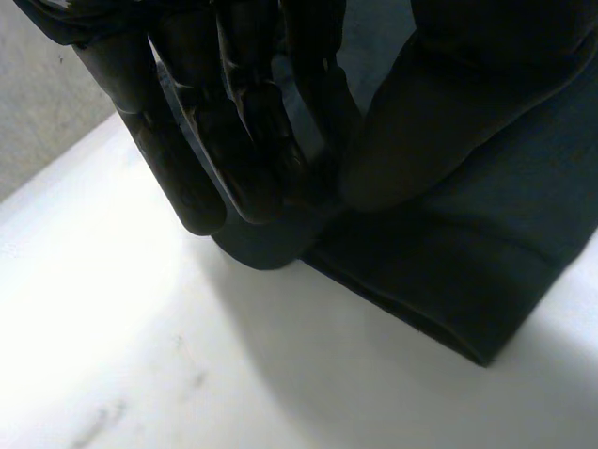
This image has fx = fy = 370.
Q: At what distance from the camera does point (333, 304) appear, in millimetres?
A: About 134 mm.
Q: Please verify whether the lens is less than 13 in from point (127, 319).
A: Yep.
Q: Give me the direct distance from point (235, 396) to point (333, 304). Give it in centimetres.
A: About 4.7 cm.
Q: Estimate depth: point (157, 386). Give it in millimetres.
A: About 147 mm.
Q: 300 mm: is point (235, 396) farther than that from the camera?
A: Nope.
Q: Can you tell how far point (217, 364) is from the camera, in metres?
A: About 0.140 m.
